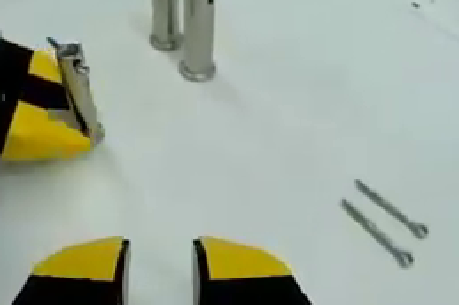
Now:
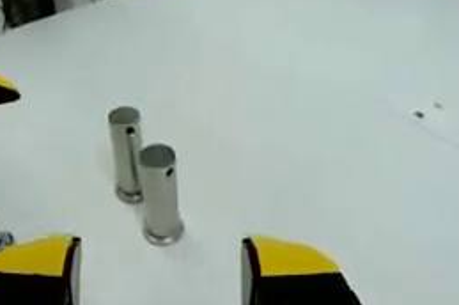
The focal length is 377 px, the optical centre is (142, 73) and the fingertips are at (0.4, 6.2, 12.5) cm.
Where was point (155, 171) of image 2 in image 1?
out of view
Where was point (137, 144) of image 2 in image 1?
out of view
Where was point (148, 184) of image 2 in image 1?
[188, 20]
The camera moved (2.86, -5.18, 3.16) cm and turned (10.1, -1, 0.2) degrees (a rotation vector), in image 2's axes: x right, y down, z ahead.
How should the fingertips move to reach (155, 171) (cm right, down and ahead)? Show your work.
Same point in image 1: out of view, so can't triangulate
Estimated depth: about 18.1 cm
Right of the camera = (x - centre x) * depth / focal length = (155 - 142) * 18.1 / 377 = 0.6 cm
Down from the camera = (y - centre y) * depth / focal length = (171 - 73) * 18.1 / 377 = 4.7 cm
Offset = (right, down, depth) - fingertips = (0.6, 4.7, 18.1) - (0.4, 6.2, 12.5) = (0.2, -1.5, 5.6) cm
Between the fingers? no
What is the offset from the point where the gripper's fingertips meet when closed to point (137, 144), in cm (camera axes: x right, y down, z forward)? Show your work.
Same point in image 1: out of view, so can't triangulate
Estimated depth: about 22.3 cm
Right of the camera = (x - centre x) * depth / focal length = (137 - 142) * 22.3 / 377 = -0.3 cm
Down from the camera = (y - centre y) * depth / focal length = (144 - 73) * 22.3 / 377 = 4.2 cm
Offset = (right, down, depth) - fingertips = (-0.3, 4.2, 22.3) - (0.4, 6.2, 12.5) = (-0.7, -2.0, 9.8) cm
Between the fingers? no
